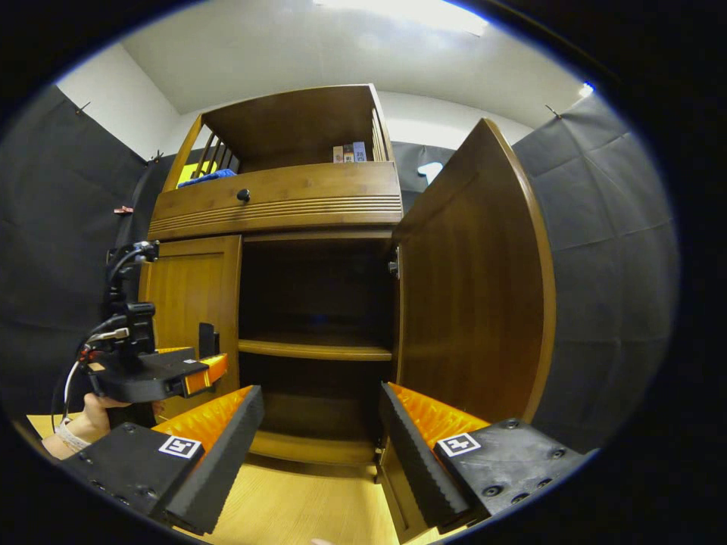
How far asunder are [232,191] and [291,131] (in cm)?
53.2

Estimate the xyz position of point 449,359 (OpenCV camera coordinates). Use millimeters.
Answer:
(80, 86, 195)

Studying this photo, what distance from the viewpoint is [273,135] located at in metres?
0.764

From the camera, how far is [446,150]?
1.146 metres

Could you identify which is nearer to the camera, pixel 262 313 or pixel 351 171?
pixel 351 171

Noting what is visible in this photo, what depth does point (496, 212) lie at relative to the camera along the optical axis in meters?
0.139

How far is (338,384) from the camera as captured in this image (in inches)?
28.25

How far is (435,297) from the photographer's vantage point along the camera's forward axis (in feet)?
0.786

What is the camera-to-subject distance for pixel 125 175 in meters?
0.733

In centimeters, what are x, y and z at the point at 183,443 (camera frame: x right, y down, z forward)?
(-6.1, 7.2, 4.8)

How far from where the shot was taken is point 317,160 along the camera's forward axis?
887 millimetres

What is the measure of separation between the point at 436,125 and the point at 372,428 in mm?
1873

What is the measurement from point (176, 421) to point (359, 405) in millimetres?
760

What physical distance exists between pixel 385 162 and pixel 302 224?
21.4cm

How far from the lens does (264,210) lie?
1.334ft

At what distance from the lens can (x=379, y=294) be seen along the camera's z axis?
2.599 ft

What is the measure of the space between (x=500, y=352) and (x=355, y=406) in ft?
2.323

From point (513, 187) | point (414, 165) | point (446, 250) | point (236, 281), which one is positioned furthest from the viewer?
point (414, 165)

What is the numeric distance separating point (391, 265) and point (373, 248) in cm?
13.7

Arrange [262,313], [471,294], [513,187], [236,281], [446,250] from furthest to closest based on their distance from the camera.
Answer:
[262,313]
[236,281]
[446,250]
[471,294]
[513,187]

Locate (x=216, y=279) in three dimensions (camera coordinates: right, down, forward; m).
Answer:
(-0.267, 0.014, 0.383)

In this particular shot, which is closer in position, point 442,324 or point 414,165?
point 442,324
